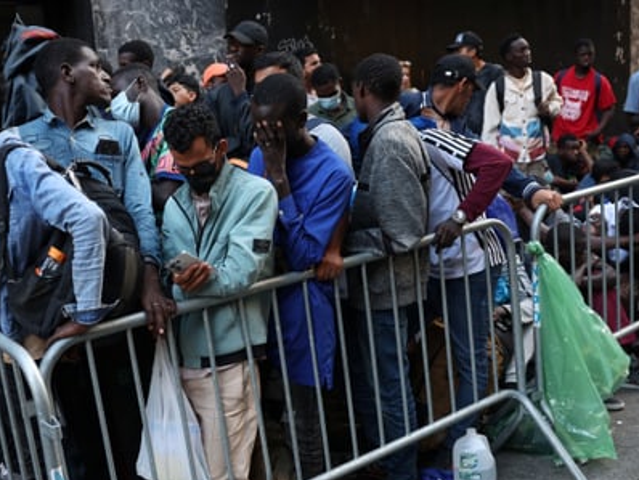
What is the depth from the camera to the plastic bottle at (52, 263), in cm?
310.2
